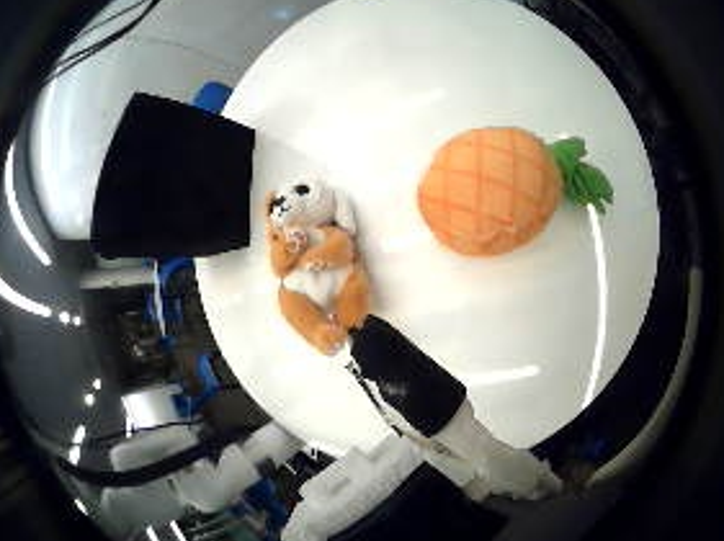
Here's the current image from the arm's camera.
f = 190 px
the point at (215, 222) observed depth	0.27 m
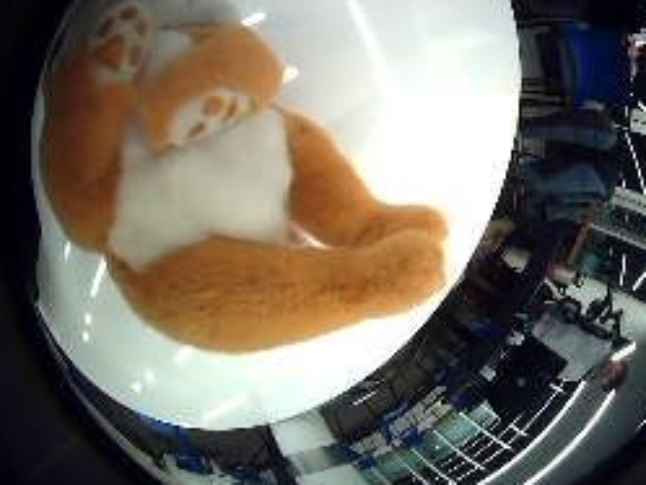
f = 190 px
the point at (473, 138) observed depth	0.14 m
